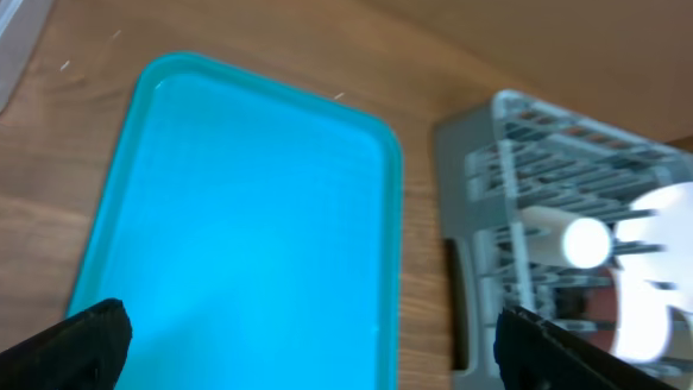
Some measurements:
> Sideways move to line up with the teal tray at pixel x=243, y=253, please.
0.068 m left
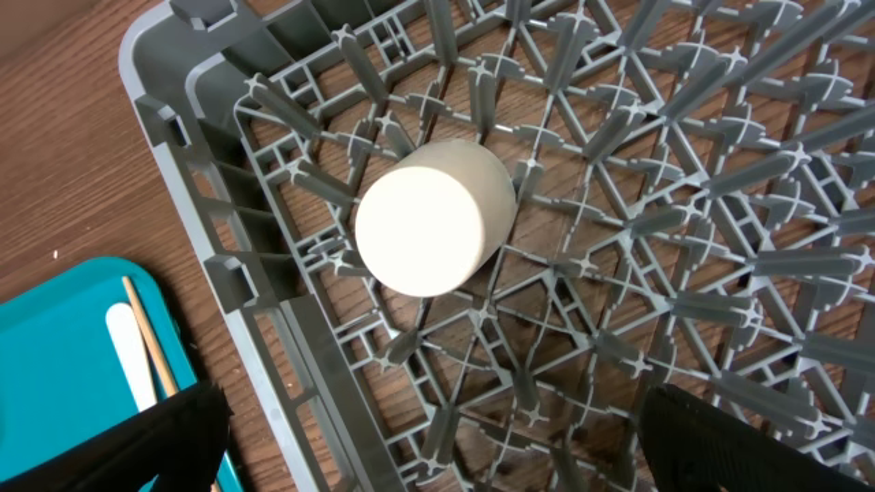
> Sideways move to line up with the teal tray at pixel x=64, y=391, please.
0.275 m left
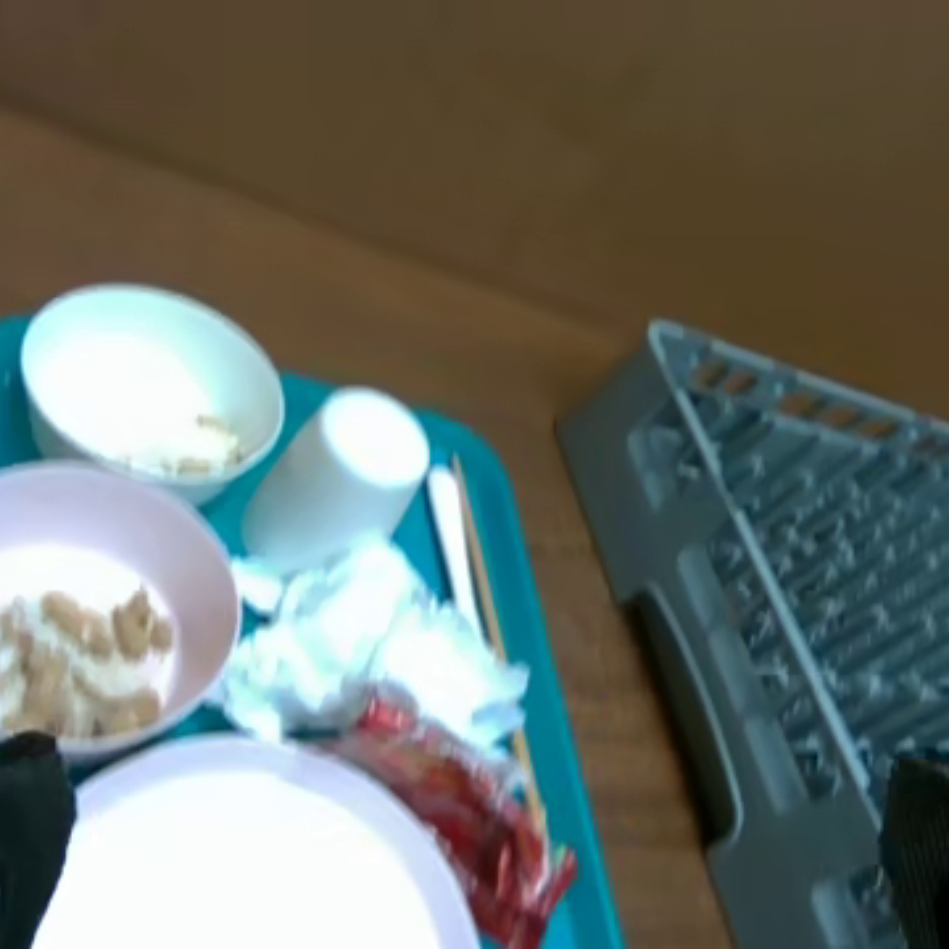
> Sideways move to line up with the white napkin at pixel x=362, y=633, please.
0.053 m left
